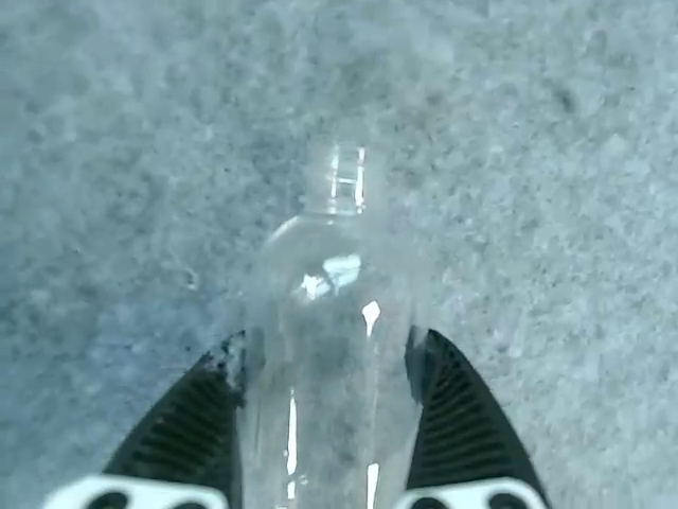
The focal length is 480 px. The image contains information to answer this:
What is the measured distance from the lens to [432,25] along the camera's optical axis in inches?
5.46

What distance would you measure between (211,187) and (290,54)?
0.04 metres

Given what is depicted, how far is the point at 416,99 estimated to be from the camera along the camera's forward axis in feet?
0.46

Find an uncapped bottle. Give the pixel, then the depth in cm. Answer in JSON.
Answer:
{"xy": [329, 266], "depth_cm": 12.9}

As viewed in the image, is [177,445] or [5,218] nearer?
[177,445]

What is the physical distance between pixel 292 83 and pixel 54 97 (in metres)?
0.06

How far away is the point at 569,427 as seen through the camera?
15.4cm

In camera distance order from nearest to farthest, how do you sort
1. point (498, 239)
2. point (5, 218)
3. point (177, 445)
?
point (177, 445)
point (5, 218)
point (498, 239)

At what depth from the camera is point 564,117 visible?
147 mm

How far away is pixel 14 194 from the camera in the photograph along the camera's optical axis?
121mm

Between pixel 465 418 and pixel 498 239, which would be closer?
pixel 465 418

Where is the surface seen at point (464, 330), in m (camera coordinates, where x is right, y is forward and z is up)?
(0.034, 0.146, -0.023)

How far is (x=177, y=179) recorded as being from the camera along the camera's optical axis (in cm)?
12.8

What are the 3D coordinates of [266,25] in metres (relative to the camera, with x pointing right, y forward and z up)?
(-0.023, 0.130, 0.062)

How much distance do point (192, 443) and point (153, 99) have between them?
88 millimetres

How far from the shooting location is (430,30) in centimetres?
13.9

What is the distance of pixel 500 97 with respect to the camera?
14.3 centimetres

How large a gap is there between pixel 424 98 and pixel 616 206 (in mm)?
71
